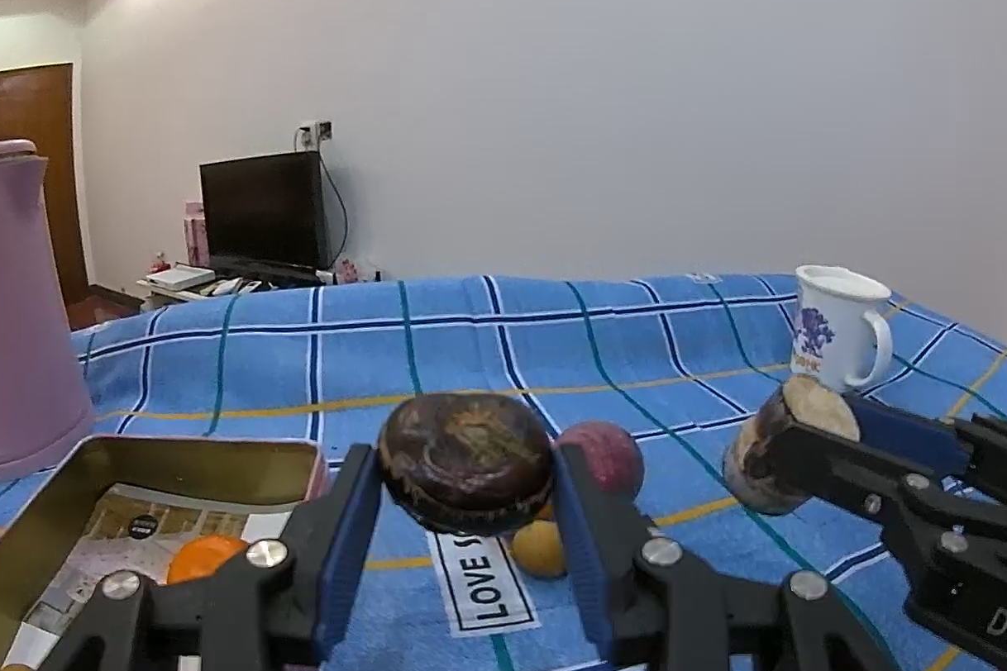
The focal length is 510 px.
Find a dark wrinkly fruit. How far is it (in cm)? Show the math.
Position in the image: (468, 463)
Edge pixels: (382, 465), (552, 462)
Size in the image = sqrt((552 - 382)**2 + (465 - 462)**2) = 170 px
Physical size ~ 3.8 cm
Distance = focal length * physical size / size in the image = 510 * 3.8 / 170 = 11.4 cm
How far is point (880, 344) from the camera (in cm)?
31.0
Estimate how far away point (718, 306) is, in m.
0.454
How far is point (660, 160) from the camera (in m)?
1.256
